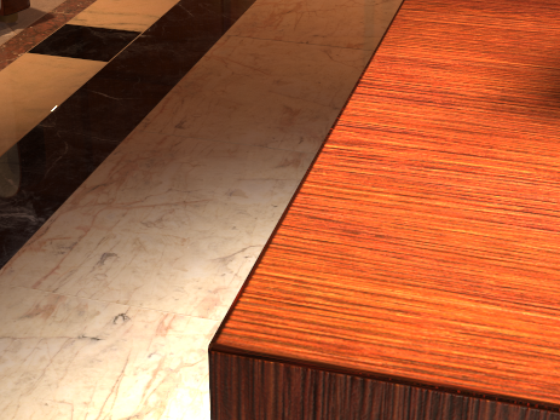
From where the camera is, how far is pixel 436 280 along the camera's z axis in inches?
39.2

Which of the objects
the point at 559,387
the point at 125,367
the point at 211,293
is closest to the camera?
the point at 559,387

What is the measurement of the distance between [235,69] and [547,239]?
1850 mm

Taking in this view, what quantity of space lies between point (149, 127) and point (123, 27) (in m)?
0.69

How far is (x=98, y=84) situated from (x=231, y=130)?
44 centimetres

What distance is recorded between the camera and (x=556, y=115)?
1.31m

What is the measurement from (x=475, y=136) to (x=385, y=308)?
14.7 inches

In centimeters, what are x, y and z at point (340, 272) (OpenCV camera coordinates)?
(6, 6, 100)

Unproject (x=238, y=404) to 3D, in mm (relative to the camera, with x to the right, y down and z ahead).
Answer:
(-35, 166, 929)

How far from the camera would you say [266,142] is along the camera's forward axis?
2.45 m

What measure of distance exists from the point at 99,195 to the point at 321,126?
0.58m

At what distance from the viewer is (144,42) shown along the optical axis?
9.81 feet

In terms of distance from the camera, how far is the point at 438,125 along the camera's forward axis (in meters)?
1.28

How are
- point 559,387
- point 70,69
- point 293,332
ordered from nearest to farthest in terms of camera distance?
1. point 559,387
2. point 293,332
3. point 70,69

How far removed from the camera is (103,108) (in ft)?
8.55

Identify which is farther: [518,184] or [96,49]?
[96,49]

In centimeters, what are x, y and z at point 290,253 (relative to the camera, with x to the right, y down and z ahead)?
(1, 4, 103)

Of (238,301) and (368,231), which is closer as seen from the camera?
(238,301)

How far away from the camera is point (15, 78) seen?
277 centimetres

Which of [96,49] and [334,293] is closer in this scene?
[334,293]

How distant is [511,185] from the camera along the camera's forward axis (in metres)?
1.15

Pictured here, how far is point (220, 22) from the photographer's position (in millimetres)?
3138

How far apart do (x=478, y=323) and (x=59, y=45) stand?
7.38 feet
